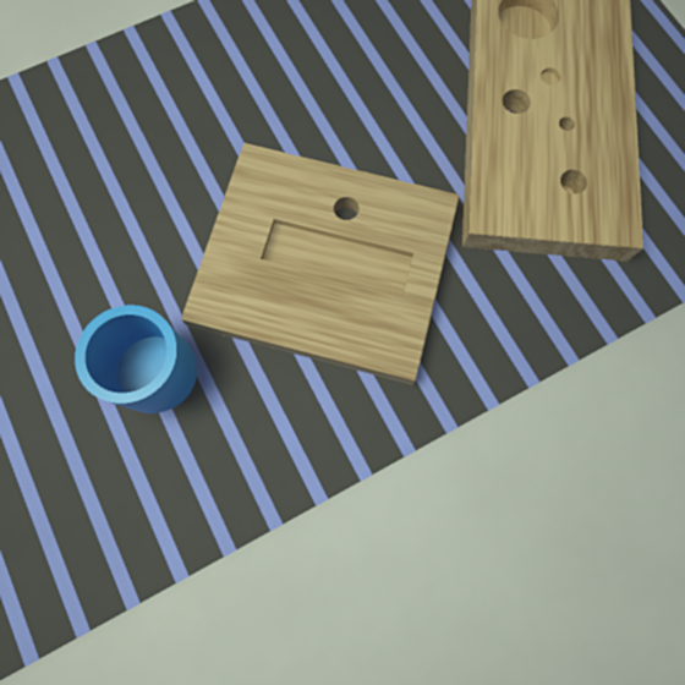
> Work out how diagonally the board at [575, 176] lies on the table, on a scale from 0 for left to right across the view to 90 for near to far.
85 deg
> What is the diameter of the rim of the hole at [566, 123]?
1 cm
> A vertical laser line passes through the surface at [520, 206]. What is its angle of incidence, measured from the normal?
0 deg
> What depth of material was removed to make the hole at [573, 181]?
2 cm
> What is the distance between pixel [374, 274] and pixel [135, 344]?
14 cm
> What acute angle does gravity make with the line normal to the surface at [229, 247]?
0 deg
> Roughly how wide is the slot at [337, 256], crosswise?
3 cm
